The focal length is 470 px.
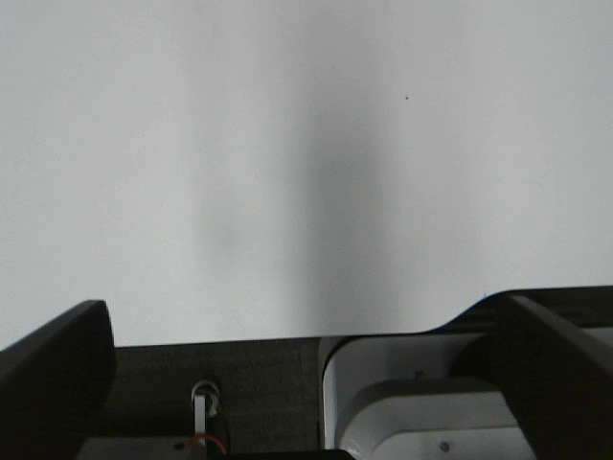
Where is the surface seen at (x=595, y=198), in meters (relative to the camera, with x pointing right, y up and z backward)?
(0.177, 0.006, -0.291)

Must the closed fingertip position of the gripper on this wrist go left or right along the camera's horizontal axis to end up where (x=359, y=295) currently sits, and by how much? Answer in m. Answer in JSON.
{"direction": "right", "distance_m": 0.034}

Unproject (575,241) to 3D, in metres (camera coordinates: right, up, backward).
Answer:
(0.166, -0.019, -0.293)

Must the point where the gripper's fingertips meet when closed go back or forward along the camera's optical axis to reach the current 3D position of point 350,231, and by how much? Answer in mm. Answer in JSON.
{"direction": "forward", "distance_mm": 167}

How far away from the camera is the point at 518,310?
4.33 inches

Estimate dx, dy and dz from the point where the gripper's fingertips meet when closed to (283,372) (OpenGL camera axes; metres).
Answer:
(-0.048, -0.343, -0.969)

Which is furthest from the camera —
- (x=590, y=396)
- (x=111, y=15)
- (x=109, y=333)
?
(x=111, y=15)

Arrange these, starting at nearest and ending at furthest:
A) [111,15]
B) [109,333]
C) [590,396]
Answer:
1. [590,396]
2. [109,333]
3. [111,15]

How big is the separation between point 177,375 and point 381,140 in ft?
3.17

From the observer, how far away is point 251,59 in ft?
0.91

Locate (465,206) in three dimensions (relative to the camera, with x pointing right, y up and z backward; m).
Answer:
(0.098, 0.002, -0.289)

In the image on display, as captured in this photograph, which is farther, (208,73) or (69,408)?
(208,73)

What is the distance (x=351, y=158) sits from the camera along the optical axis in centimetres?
28.5

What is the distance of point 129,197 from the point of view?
11.13 inches

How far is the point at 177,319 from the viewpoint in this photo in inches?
11.36

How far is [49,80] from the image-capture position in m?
0.28

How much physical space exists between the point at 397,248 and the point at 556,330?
0.628ft

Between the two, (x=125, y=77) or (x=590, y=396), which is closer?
(x=590, y=396)

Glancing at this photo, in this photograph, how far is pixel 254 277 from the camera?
0.944 ft

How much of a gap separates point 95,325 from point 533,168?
10.38 inches

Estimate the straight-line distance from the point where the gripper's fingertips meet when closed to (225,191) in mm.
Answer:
175

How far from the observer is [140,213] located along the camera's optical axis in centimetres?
28.4

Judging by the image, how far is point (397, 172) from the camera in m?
0.29

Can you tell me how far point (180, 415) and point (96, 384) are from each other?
1105 mm

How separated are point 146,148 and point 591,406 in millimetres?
254

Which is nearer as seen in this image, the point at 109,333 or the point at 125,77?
the point at 109,333

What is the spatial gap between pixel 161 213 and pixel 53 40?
0.12 meters
